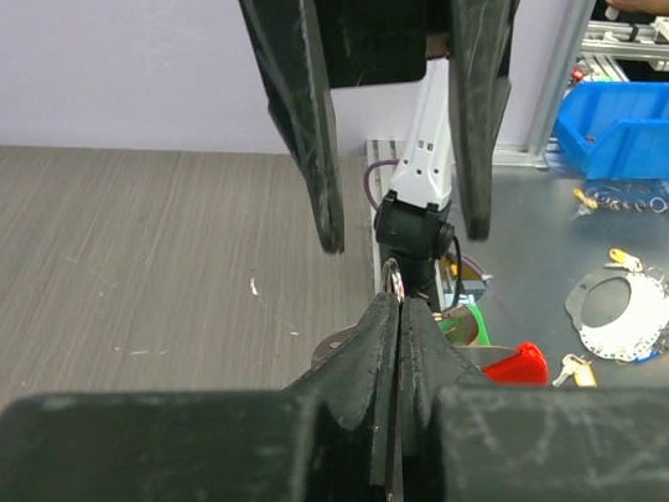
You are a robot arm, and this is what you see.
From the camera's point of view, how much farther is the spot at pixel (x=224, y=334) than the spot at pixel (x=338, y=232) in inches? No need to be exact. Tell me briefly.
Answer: 20 inches more distance.
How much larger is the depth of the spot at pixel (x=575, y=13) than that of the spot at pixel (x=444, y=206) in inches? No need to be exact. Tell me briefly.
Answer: Around 6 inches deeper.
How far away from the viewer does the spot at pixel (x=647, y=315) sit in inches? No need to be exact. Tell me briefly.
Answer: 26 inches from the camera.
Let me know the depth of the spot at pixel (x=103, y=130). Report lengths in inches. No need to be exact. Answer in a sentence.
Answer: Its depth is about 36 inches.
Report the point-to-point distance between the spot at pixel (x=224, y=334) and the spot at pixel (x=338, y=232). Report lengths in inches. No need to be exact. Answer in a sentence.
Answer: It comes to 21 inches.
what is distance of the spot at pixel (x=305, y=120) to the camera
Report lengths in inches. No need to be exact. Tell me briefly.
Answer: About 6 inches.
